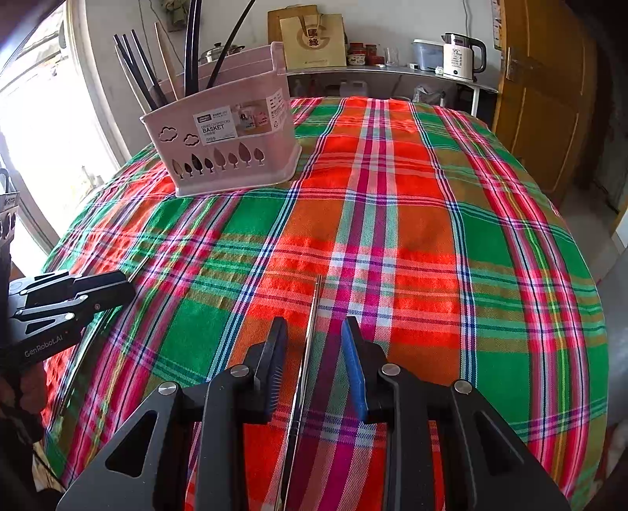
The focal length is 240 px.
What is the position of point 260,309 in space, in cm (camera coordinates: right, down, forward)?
(-3.1, 2.8, 14.2)

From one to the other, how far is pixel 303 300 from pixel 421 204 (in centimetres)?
12.2

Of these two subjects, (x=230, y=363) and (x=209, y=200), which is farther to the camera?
(x=209, y=200)

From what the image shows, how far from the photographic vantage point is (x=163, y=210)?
22.7cm

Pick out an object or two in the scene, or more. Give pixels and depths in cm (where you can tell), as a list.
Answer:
- plaid tablecloth (431, 235): 15.7 cm
- white kettle (459, 59)

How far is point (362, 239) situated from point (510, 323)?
11.7cm

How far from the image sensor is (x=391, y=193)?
19.2 cm

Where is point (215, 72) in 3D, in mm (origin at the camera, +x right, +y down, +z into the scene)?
(-96, -190, 170)

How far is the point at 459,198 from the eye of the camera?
0.587ft

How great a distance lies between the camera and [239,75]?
6.91 inches

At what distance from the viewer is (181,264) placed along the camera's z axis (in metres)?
0.17

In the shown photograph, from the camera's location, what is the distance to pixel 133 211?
0.24 m

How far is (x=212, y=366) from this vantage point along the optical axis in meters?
0.12

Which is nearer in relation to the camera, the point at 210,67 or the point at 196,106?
the point at 196,106

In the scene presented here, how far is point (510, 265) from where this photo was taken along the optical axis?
132 mm

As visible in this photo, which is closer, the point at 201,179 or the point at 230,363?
the point at 230,363

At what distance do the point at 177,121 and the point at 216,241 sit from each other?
0.13m

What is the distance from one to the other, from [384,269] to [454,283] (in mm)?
47
